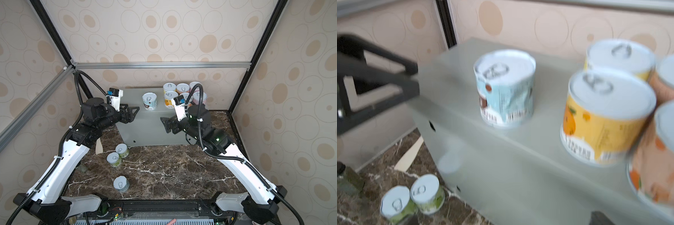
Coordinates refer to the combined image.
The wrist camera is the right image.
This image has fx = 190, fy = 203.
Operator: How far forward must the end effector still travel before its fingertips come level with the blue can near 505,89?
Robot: It's 13.5 cm.
